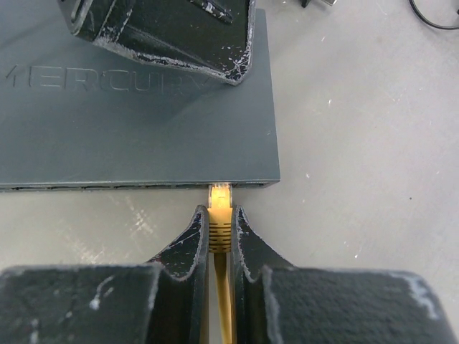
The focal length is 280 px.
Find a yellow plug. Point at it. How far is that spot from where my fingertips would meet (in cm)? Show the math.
Where the fingertips would meet: at (222, 212), depth ~ 14.9 cm
Yellow plug: at (220, 193), depth ~ 14.0 cm
Forward = object depth - fingertip depth = 14.0 - 14.9 = -0.9 cm
Right of the fingertips ~ -0.1 cm
Down from the fingertips ~ -1.1 cm
Straight-line distance = sqrt(forward**2 + right**2 + down**2) = sqrt((-0.9)**2 + (-0.1)**2 + (-1.1)**2) = 1.4 cm
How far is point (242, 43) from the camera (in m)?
0.124
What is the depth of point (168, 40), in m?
0.097
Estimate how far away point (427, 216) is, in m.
0.179
